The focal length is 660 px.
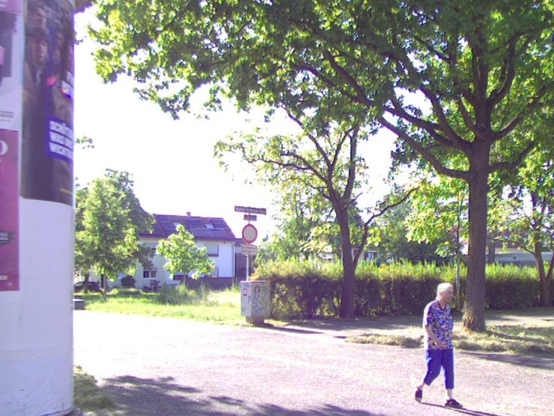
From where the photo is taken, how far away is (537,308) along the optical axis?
91.5 feet

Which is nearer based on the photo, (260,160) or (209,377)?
(209,377)

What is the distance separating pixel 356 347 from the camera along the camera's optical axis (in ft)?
43.7

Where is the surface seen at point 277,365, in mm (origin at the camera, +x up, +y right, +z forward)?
(-2506, 14, 10746)

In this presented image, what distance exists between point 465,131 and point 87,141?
8.80 metres

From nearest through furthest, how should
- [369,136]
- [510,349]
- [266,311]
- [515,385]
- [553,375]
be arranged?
[515,385]
[553,375]
[510,349]
[266,311]
[369,136]

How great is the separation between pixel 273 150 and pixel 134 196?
35.9 meters

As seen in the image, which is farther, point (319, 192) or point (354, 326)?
point (319, 192)

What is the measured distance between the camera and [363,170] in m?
22.2

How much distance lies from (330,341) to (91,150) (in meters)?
6.77

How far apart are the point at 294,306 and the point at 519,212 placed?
1355cm

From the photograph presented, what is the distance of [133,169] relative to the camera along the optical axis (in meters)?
59.7

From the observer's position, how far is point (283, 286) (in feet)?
69.7

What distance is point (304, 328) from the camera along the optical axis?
57.4 feet

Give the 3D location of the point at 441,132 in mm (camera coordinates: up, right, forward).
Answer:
(1713, 3917, 15959)

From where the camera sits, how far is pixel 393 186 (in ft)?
75.1

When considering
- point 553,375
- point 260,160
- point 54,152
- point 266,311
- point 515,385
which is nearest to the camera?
point 54,152

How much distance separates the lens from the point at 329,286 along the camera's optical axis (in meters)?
22.3

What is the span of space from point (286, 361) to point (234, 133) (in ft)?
35.9

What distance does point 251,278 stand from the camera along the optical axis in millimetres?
19235

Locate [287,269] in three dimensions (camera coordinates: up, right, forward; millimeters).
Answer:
(-1942, 364, 21342)

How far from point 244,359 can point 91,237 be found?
3228 centimetres

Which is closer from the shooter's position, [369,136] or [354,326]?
[354,326]
